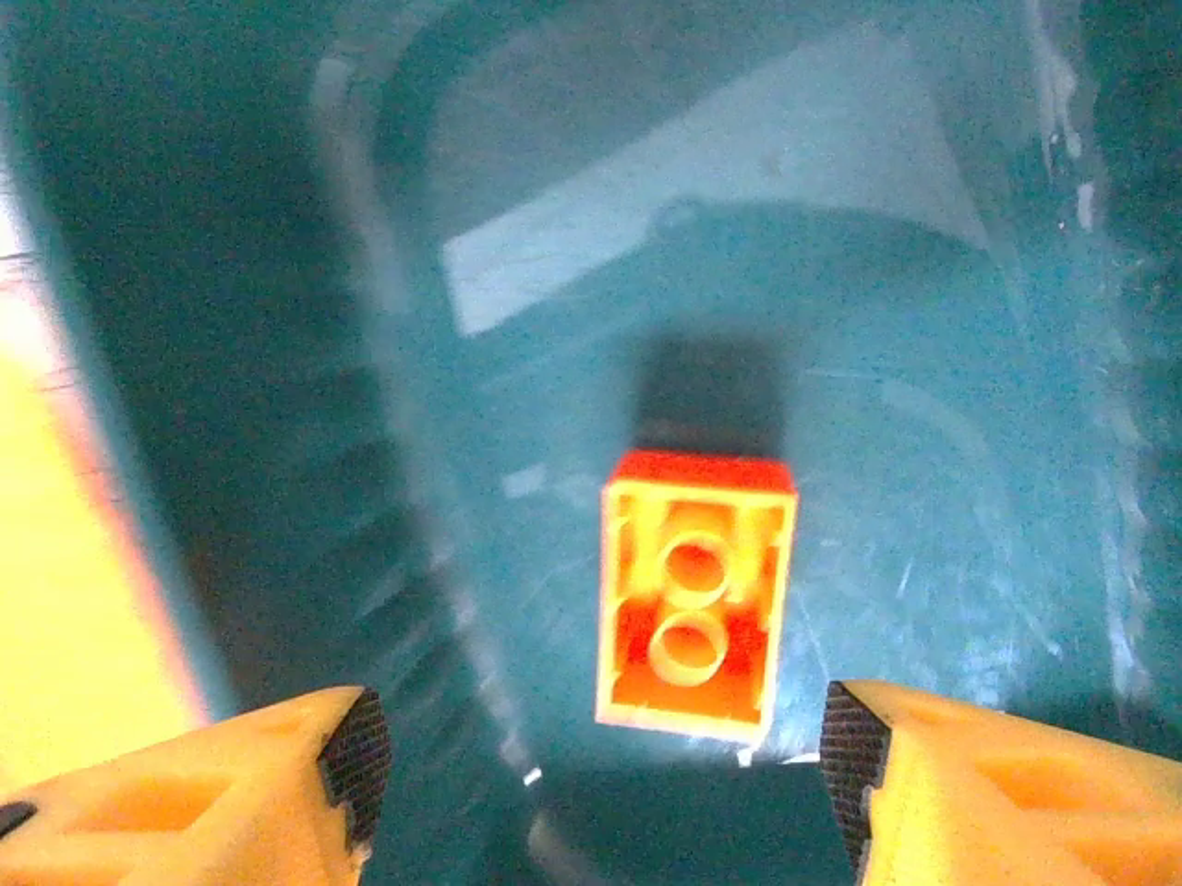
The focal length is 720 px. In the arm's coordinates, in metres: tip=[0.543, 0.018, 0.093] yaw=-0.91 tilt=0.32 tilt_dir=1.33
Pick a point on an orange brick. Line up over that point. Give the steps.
Orange brick: pixel (699, 526)
Spot straight below the gripper: (647, 592)
Offset right in the image ≈ 0.010 m
Offset up in the image ≈ 0.014 m
Image right, in the arm's axes = (cos(yaw), sin(yaw)) = (cos(-0.91), sin(-0.91)) = (0.614, -0.790)
Image up, in the arm's axes = (-sin(yaw), cos(yaw)) = (0.790, 0.614)
Move = offset right × image right + offset up × image up = 0.010 × (0.614, -0.790) + 0.014 × (0.790, 0.614) = (0.017, 0.001) m
Goal = tip + move = (0.543, 0.018) + (0.017, 0.001) = (0.560, 0.019) m
Length of the move = √(0.017² + 0.001²) = 0.017 m
Lined up before the move (within 0.02 m)? 0.017 < 0.02, so yes
